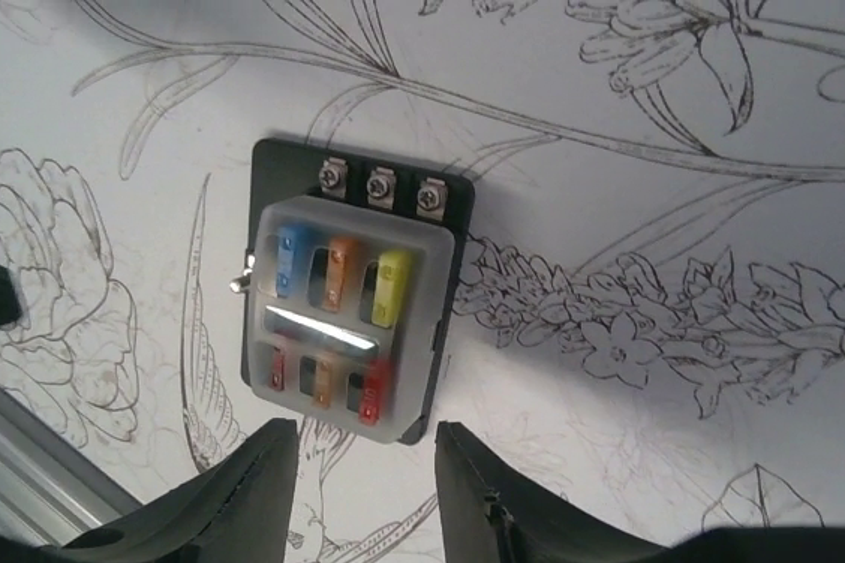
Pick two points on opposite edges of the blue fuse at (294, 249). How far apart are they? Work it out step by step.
Actual size ≈ 1.7 cm
Edge pixels: (293, 290), (296, 225)
Size in pixels = √((296 - 293)² + (290 - 225)²) = 65 px
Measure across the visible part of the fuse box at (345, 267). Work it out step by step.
Actual size ≈ 7.5 cm
Edge pixels: (316, 415), (367, 158)
Size in pixels = √((367 - 316)² + (415 - 158)²) = 262 px
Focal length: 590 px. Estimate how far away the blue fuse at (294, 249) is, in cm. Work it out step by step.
Distance from the camera = focal length × actual size / size in pixels = 590 × 1.7 / 65 = 15.4 cm
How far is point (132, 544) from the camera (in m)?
0.071
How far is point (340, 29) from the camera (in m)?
0.162
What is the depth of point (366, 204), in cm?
17.1
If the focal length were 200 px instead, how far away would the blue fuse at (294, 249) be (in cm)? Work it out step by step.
Distance from the camera = focal length × actual size / size in pixels = 200 × 1.7 / 65 = 5.2 cm
